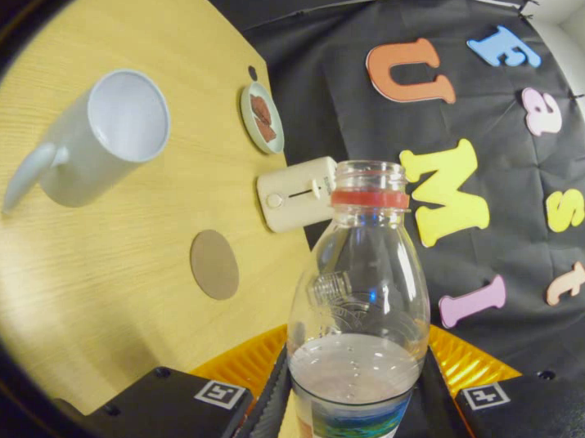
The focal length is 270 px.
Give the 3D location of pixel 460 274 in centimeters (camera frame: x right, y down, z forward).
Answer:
(57.1, 22.8, 77.9)

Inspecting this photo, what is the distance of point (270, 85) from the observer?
0.823 meters

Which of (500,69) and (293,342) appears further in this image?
(500,69)

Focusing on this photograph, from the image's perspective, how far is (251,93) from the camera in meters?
0.581

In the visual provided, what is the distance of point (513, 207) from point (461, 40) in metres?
0.821

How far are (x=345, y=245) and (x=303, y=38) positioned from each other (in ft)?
3.410

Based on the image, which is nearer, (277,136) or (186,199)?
(186,199)

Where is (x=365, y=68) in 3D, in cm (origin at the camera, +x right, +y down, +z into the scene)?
(21.6, -60.3, 76.4)

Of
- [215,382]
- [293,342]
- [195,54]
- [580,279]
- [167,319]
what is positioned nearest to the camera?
[215,382]

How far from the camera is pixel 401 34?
2.373 ft

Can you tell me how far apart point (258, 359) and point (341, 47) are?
103.5 centimetres

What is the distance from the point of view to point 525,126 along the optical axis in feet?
2.218

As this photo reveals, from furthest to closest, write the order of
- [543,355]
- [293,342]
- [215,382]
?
[543,355] → [293,342] → [215,382]

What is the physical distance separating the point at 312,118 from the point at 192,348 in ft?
2.586

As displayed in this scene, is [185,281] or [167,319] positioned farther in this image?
[185,281]

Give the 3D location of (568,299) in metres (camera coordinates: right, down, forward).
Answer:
(1.255, 0.452, 0.687)

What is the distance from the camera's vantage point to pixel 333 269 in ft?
0.318

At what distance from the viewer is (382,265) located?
91 mm

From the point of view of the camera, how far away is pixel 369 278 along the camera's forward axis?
0.090 m

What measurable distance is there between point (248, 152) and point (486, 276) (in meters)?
0.908

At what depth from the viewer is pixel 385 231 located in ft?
0.313

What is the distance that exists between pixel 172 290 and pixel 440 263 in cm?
82.0

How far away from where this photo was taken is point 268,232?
549 mm
